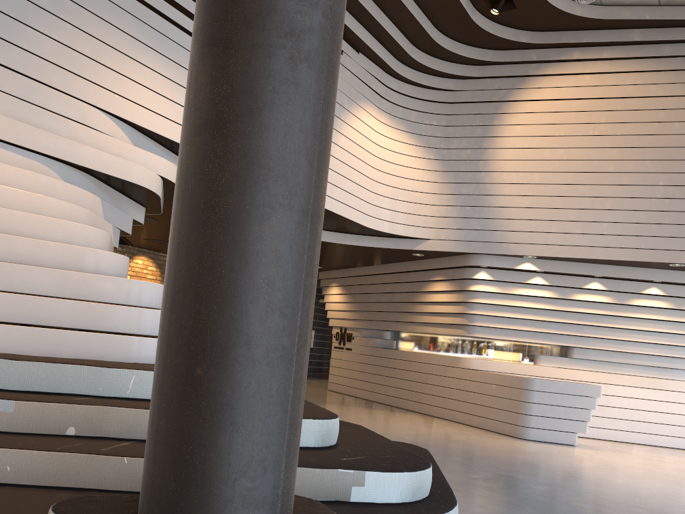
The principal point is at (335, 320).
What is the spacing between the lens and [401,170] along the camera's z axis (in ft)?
30.1

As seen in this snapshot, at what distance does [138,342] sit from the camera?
3613 mm

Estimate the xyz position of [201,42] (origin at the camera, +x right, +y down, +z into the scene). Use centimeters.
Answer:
(-31, -65, 137)

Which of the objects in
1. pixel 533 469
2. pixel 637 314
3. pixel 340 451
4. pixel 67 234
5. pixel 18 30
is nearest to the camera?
pixel 340 451

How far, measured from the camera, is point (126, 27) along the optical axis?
5040mm

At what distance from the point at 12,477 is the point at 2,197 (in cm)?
215

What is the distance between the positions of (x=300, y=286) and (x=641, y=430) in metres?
9.67

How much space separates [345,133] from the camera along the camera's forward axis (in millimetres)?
8093

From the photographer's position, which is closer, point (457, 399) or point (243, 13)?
point (243, 13)

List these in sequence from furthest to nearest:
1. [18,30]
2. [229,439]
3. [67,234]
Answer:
[18,30] > [67,234] > [229,439]

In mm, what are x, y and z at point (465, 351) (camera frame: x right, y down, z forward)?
(2260, 523, 10232)

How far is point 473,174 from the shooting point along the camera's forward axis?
29.8 ft

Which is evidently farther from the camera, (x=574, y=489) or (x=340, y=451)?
(x=574, y=489)

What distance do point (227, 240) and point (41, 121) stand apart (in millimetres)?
3982

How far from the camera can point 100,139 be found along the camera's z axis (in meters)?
4.92

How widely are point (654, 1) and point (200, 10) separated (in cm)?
876

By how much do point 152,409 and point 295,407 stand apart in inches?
13.2

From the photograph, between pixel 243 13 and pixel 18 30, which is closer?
pixel 243 13

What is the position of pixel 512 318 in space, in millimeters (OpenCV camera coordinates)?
(2844, -31, 9506)

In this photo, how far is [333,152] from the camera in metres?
7.88

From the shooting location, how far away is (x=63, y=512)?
1404mm

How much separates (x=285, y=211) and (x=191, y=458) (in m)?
0.59

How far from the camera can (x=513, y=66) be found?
350 inches
